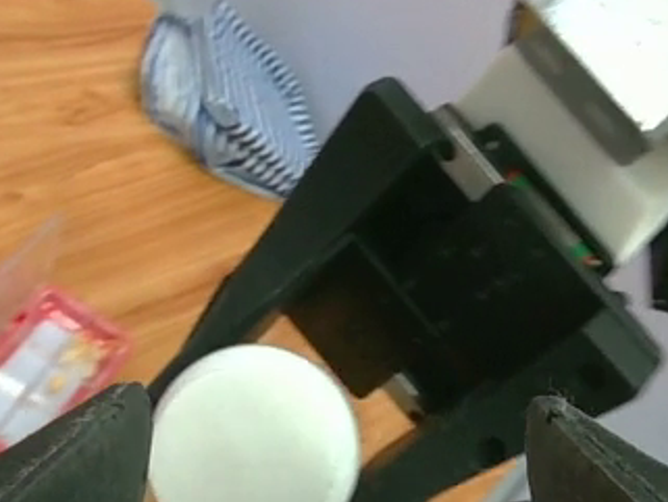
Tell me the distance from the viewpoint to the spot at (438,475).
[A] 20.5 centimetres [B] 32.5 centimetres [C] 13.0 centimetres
A

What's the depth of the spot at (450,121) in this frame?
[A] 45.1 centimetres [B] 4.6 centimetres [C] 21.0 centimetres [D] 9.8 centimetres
C

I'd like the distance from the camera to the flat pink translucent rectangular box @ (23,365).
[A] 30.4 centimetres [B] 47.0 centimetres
B

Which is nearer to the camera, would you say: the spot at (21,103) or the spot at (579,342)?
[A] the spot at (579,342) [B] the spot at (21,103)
A

